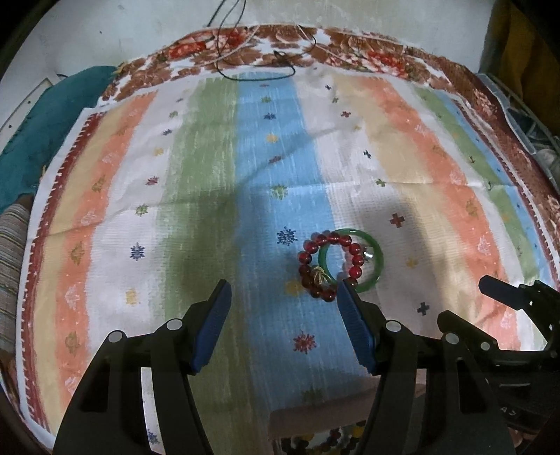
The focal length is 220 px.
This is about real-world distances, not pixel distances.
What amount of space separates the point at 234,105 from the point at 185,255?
0.990 feet

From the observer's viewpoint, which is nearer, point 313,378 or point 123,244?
point 313,378

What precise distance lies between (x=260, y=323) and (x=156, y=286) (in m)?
0.12

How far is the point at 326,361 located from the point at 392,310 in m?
0.09

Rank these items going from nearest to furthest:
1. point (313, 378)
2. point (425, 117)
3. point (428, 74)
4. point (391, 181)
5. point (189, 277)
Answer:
point (313, 378)
point (189, 277)
point (391, 181)
point (425, 117)
point (428, 74)

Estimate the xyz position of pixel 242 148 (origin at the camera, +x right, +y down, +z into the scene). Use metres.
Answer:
(-0.063, -0.124, 0.303)

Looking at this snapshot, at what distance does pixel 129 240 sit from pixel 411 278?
0.35 m

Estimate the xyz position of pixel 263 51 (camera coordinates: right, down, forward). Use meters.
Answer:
(-0.061, -0.548, 0.487)

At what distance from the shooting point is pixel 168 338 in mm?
60

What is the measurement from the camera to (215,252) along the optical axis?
23.0cm

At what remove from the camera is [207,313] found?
79 millimetres

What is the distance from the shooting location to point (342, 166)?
0.29 metres

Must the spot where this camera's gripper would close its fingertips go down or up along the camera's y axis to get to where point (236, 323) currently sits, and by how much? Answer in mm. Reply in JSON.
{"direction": "down", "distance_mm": 57}

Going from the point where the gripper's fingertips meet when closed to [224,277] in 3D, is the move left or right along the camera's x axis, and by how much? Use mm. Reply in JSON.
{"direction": "left", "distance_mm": 62}

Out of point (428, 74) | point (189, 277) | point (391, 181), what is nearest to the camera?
point (189, 277)

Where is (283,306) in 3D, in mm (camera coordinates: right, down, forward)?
(0, 75, 207)

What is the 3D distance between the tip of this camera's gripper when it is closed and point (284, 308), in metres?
0.09

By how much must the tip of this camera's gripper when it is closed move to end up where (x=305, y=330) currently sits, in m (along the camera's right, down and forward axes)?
(0.022, 0.063, 0.065)

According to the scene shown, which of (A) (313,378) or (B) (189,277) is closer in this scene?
(A) (313,378)

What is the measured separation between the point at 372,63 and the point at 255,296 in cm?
74.2

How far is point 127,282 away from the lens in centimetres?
20.3

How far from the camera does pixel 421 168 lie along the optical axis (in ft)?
0.98

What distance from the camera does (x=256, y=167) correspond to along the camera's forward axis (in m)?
0.29

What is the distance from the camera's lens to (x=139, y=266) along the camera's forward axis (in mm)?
214

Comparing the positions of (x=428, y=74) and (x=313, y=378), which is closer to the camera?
(x=313, y=378)

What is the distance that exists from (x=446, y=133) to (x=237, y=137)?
483mm

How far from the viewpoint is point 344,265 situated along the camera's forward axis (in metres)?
0.23
